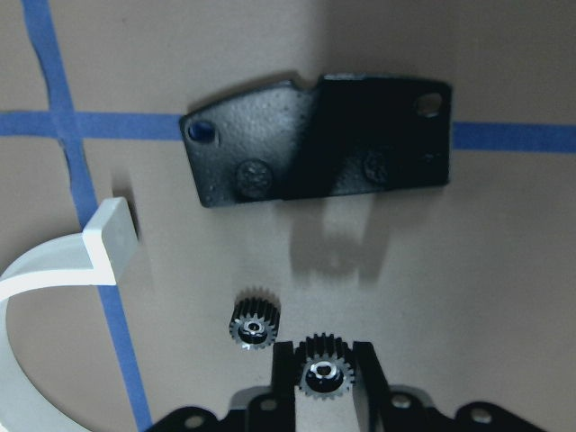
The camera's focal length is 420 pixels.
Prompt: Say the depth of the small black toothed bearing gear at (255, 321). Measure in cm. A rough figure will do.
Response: 18 centimeters

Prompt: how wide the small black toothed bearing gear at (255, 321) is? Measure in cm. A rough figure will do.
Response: 2 centimeters

